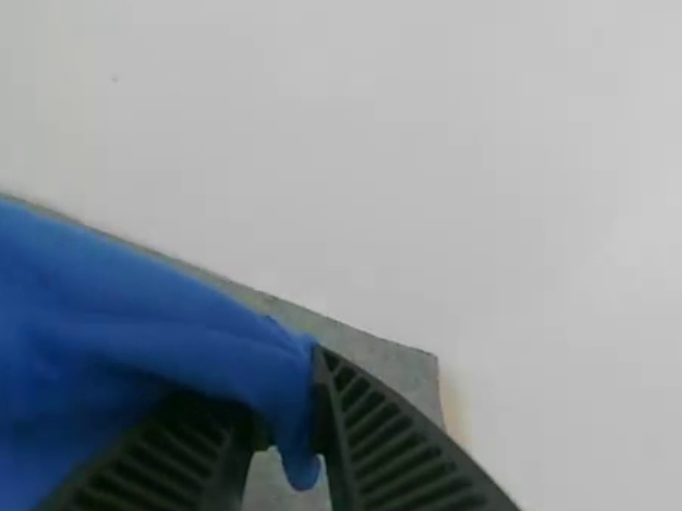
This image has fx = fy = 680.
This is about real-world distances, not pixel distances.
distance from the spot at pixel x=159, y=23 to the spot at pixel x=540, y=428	45 cm
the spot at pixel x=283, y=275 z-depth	58 cm
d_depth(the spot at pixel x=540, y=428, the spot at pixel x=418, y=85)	13 cm
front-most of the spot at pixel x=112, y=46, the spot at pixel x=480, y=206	the spot at pixel x=112, y=46
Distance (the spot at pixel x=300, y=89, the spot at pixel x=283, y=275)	18 cm
